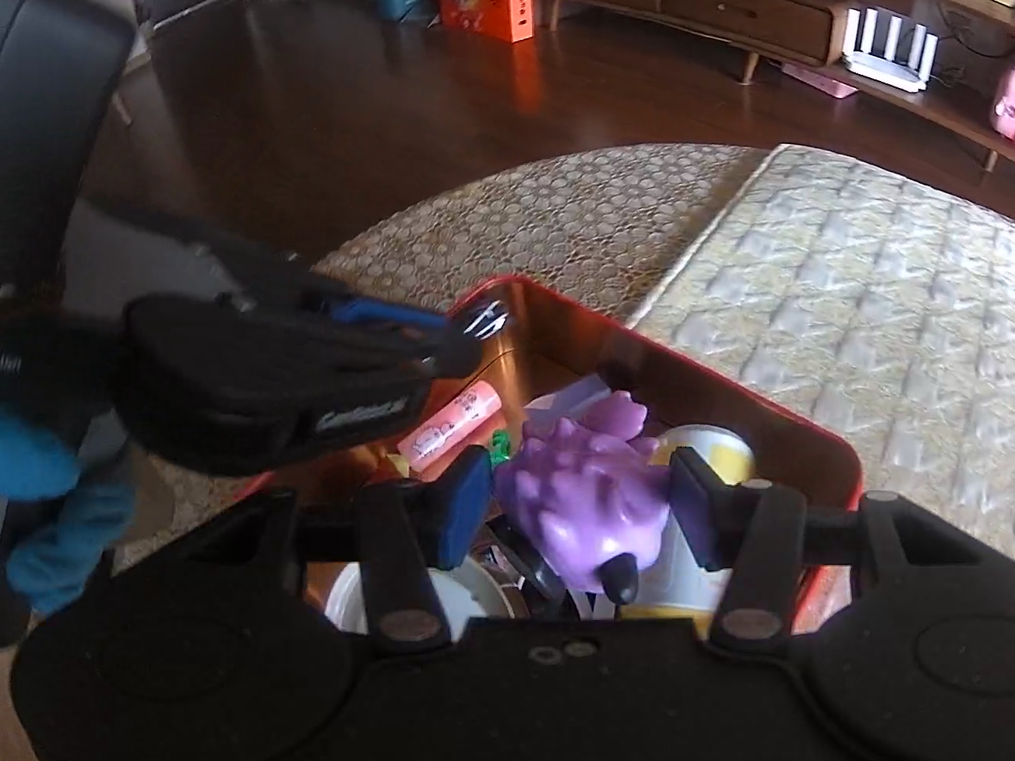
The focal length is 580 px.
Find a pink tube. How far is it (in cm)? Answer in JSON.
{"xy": [455, 423], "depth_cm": 25.7}
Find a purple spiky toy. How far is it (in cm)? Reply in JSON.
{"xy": [587, 505], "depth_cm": 12.8}
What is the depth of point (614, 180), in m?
0.435
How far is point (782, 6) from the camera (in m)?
1.368
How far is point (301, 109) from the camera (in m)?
1.787
